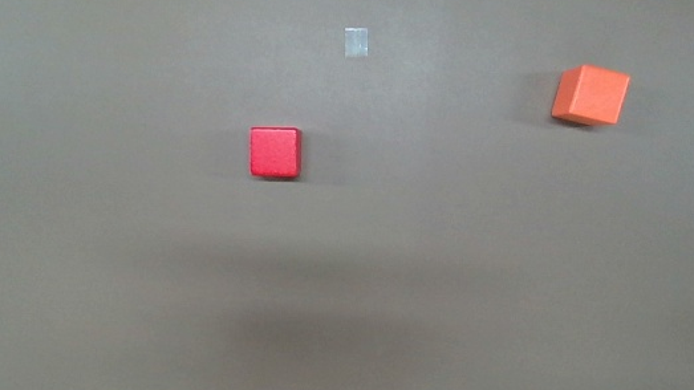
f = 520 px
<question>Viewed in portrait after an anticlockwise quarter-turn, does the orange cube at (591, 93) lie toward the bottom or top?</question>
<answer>top</answer>
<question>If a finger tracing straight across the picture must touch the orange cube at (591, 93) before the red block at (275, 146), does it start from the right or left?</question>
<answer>right</answer>
